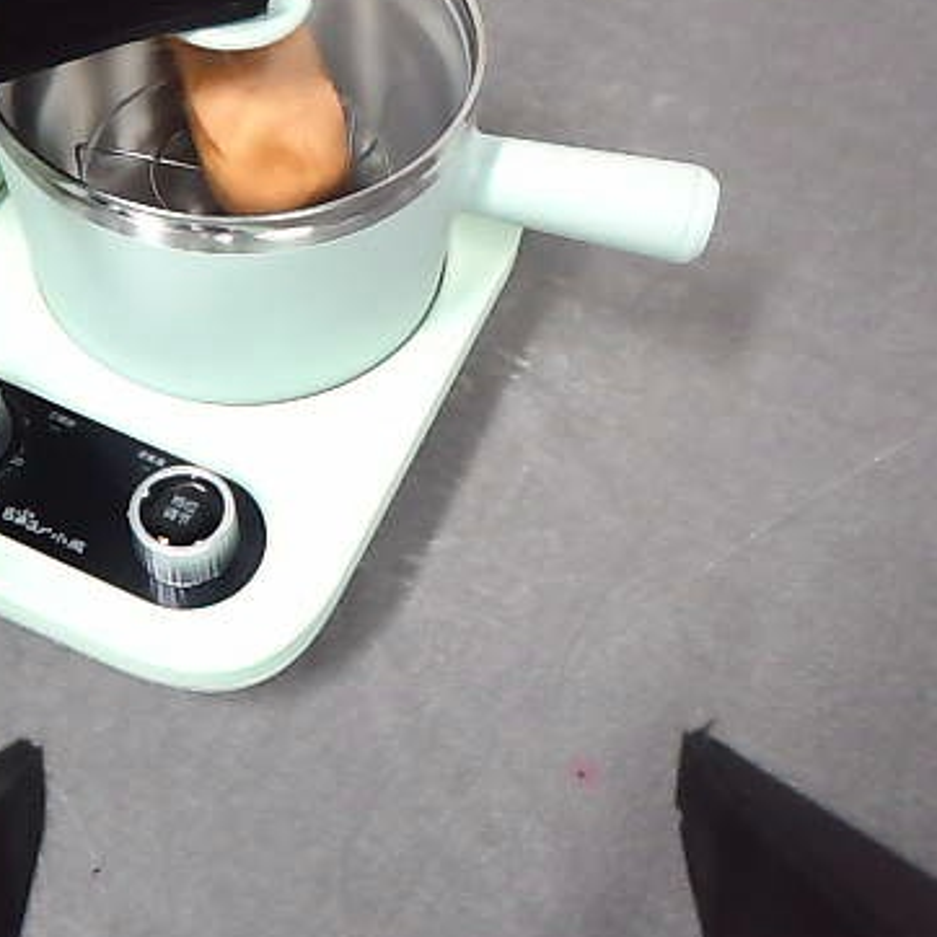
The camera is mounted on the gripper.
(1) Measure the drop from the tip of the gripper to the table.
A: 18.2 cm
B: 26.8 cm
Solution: B
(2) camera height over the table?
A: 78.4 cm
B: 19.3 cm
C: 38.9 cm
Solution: C
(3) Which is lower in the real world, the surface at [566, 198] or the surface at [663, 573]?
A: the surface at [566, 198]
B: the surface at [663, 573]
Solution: B
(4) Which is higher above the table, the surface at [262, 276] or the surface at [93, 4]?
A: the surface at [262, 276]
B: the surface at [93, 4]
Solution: B
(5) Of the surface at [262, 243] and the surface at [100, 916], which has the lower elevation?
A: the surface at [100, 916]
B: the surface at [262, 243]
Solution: A
